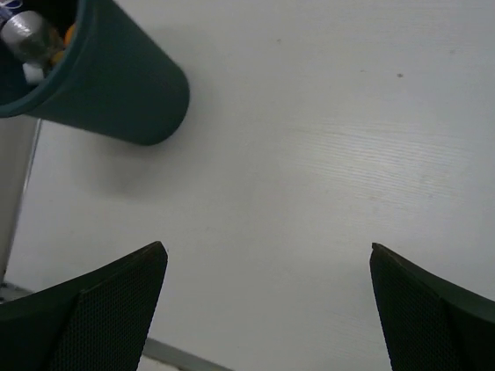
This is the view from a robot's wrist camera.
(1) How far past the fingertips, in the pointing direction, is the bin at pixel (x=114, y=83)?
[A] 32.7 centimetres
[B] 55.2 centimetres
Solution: [A] 32.7 centimetres
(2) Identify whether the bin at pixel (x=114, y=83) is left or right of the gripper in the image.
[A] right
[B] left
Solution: [B] left
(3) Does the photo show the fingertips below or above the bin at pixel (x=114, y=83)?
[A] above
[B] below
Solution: [B] below
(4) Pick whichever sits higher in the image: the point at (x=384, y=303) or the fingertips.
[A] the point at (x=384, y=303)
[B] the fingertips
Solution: [B] the fingertips
